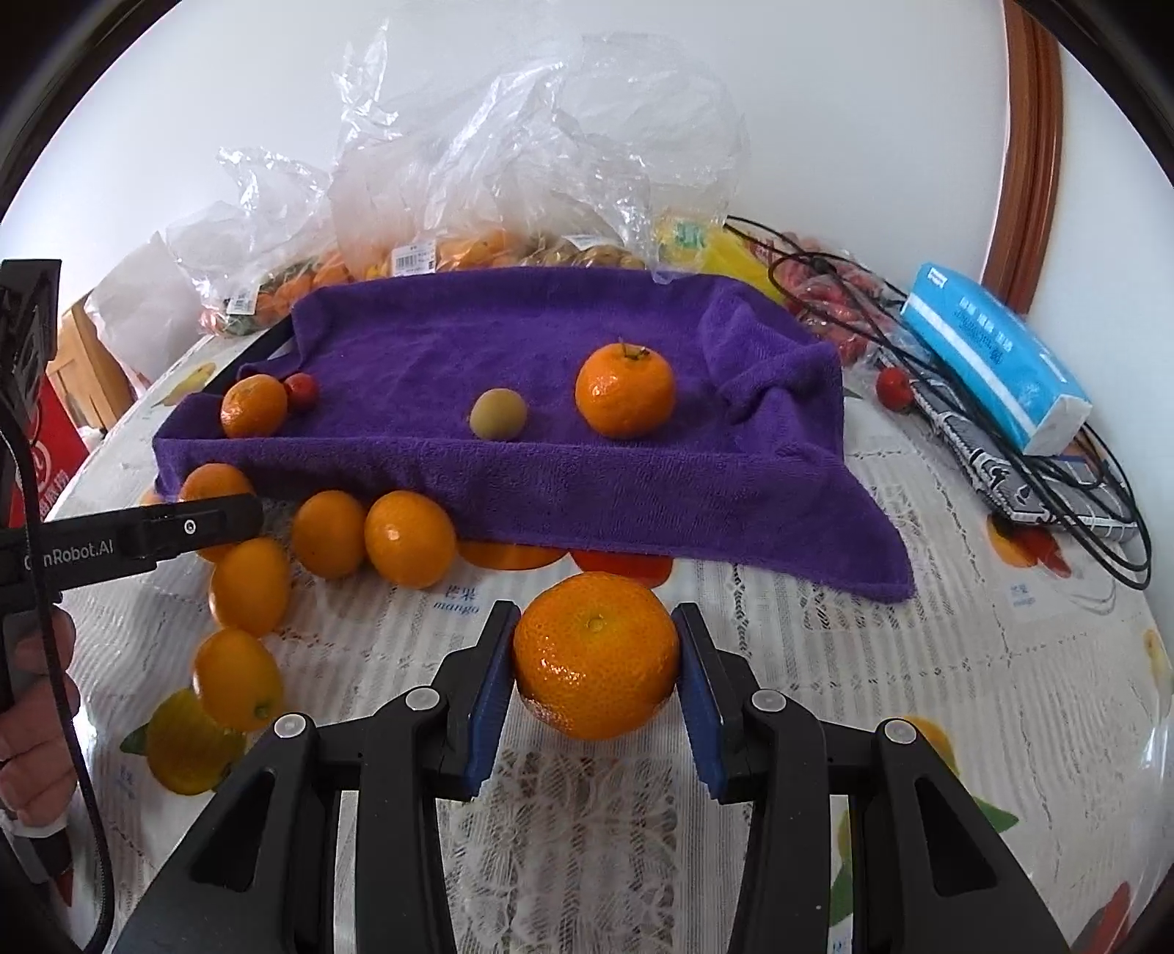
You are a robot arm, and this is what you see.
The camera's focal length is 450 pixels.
versus the small red fruit at (x=894, y=392), the purple towel at (x=743, y=478) in camera depth: closer
Horizontally in the image, the small red fruit at (x=894, y=392) is, relative to the orange at (x=596, y=654), to the right.
Vertical direction of the orange at (x=596, y=654) from the small red fruit at (x=894, y=392) in the frame: down
For the purple towel at (x=743, y=478) versus the orange at (x=596, y=654) in the camera frame, the vertical direction is up.
the depth move for the purple towel at (x=743, y=478) to reach the orange at (x=596, y=654), relative to the camera, is closer
